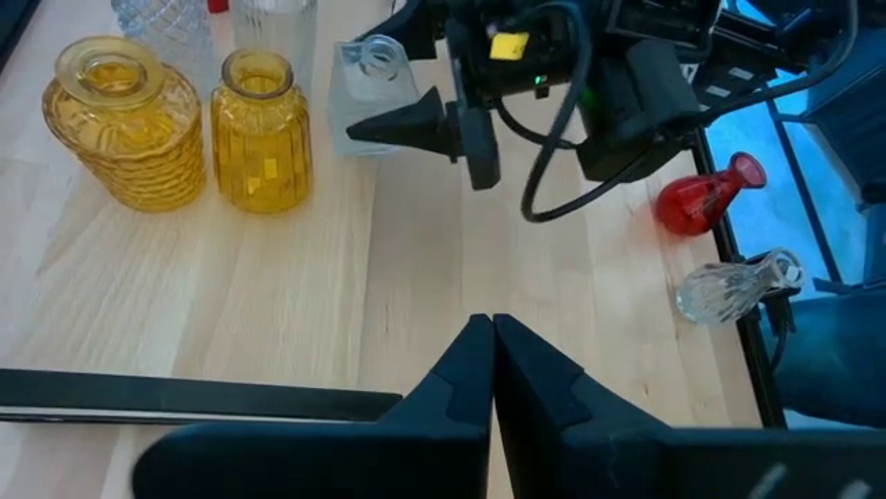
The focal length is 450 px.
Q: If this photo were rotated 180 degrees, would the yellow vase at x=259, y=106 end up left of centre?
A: no
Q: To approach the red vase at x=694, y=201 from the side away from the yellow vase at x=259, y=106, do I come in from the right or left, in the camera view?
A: right
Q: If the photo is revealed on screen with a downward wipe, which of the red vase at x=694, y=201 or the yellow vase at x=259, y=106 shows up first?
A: the yellow vase
